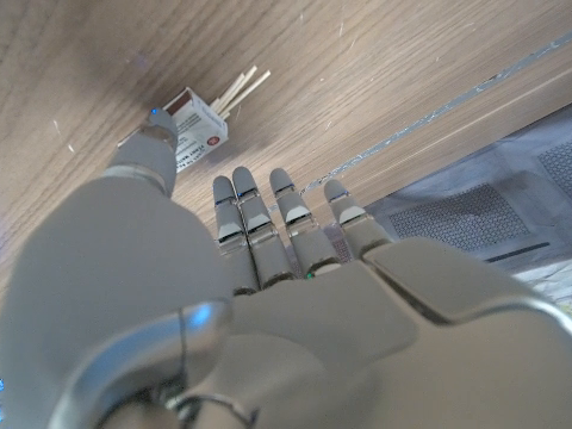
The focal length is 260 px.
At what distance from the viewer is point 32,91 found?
0.314 ft

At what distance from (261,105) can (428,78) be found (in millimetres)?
143

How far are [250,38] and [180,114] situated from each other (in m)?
0.047

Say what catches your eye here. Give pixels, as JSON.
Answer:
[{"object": "matchbox", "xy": [196, 122]}]

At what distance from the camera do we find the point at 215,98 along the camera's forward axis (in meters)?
0.144

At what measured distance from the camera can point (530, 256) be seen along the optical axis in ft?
1.498

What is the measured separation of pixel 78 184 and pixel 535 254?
588mm

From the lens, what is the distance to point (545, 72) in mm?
322

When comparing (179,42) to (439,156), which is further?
(439,156)

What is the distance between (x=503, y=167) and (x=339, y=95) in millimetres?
463

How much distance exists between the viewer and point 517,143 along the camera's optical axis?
51.1 centimetres

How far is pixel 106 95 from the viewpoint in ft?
0.370

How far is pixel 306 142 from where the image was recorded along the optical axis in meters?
0.233

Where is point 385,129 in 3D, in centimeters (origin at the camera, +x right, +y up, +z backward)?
(9.4, 7.7, -28.1)

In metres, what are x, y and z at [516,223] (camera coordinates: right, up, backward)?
(0.356, -0.014, -0.481)

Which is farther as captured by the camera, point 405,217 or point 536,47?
point 405,217

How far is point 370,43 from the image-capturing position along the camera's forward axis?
0.165 meters

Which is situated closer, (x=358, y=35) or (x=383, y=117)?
(x=358, y=35)
